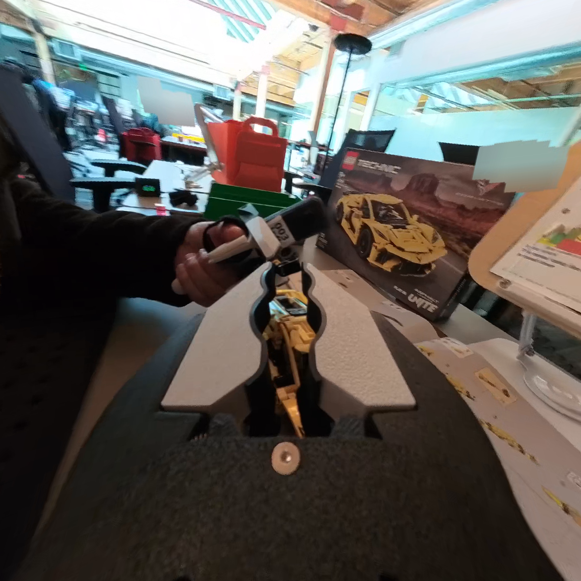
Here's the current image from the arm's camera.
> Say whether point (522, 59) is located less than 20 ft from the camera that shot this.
yes
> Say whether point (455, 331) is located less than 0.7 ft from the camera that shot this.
no
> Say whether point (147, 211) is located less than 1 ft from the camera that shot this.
no
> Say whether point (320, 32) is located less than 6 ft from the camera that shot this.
no
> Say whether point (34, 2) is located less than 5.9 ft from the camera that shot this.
no
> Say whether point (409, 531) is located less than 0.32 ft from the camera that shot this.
yes
